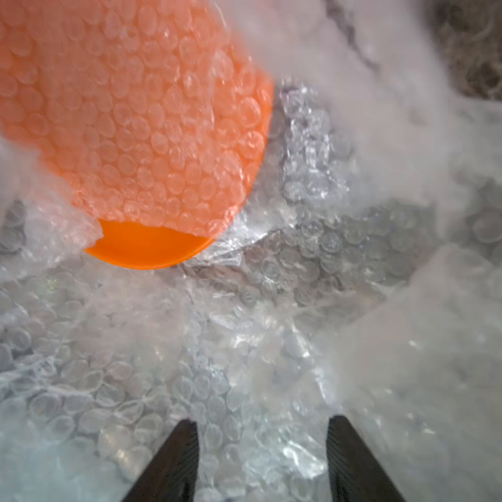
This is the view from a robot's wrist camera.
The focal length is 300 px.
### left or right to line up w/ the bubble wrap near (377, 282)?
From what I can see, right.

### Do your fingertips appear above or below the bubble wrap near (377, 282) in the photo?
In the photo, the fingertips are below the bubble wrap near (377, 282).

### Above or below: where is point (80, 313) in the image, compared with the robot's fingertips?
Point (80, 313) appears above the robot's fingertips in the image.

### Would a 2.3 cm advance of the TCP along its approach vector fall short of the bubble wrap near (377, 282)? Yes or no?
yes

